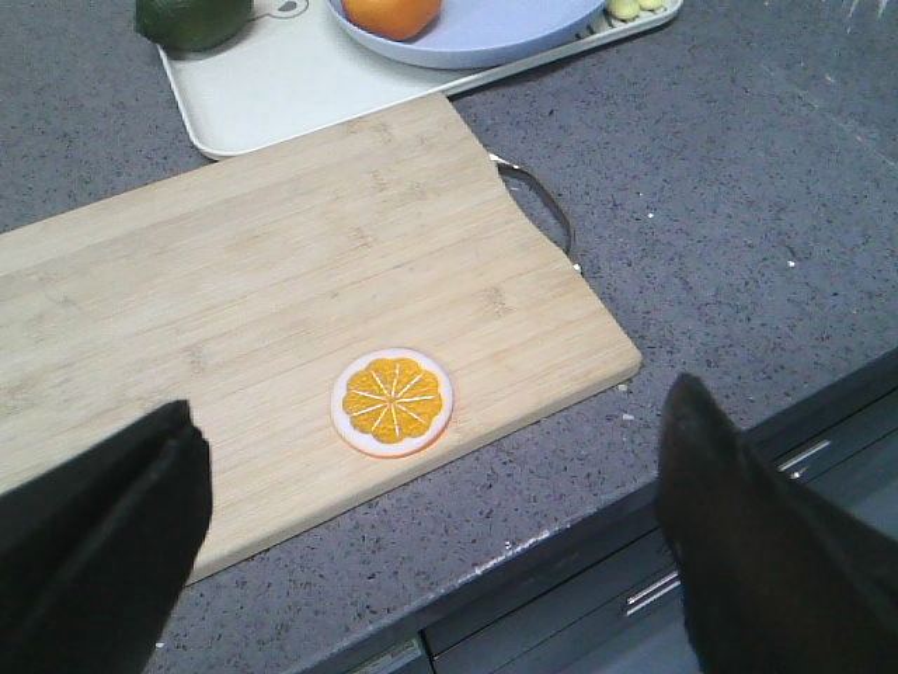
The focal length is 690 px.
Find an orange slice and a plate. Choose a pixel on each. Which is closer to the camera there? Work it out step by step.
Orange slice: at (390, 400), depth ~ 32.6 cm
Plate: at (474, 34), depth ~ 52.7 cm
Compare the depths: 32.6 < 52.7
Closer to the camera: orange slice
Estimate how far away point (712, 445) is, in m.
0.091
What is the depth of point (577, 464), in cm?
32.1
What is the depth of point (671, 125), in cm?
45.7
